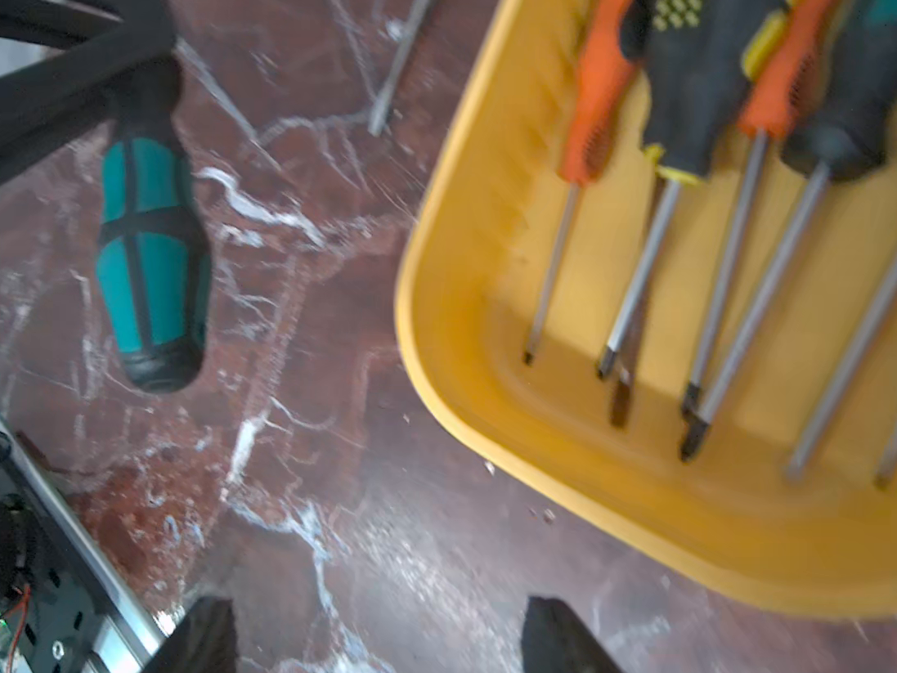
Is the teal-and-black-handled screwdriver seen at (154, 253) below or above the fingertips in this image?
above
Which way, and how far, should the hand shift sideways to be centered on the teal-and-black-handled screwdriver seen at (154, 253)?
5.5 centimeters left
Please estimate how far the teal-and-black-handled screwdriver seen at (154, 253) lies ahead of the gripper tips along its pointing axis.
~6.4 centimeters
